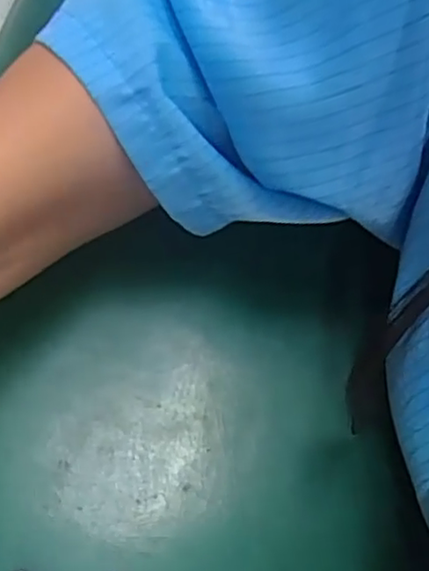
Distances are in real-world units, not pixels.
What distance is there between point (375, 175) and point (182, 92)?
0.238 feet

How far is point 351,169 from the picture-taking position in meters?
0.227

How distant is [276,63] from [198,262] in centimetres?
8.6

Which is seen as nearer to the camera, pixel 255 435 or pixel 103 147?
pixel 103 147

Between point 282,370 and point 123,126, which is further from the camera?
point 282,370

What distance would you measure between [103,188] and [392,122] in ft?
0.314

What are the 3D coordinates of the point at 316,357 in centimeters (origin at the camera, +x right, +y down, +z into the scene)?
(4.5, 3.4, 28.2)

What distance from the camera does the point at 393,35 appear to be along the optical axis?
0.205 metres

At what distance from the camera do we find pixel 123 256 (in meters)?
0.266

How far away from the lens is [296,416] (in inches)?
10.88

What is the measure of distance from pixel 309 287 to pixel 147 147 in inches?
3.90

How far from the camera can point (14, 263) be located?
208 millimetres

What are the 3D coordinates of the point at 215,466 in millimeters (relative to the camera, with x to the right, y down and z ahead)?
(1, 81, 267)

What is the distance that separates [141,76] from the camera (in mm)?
220

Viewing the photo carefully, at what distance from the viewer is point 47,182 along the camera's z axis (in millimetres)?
201

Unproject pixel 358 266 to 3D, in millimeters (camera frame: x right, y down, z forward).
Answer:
(59, -5, 276)

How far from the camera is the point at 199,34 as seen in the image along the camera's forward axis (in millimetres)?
228

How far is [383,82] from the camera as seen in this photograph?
210 millimetres

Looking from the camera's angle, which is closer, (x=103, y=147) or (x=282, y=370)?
(x=103, y=147)

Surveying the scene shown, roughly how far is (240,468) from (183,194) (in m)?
0.120

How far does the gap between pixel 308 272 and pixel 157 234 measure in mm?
67
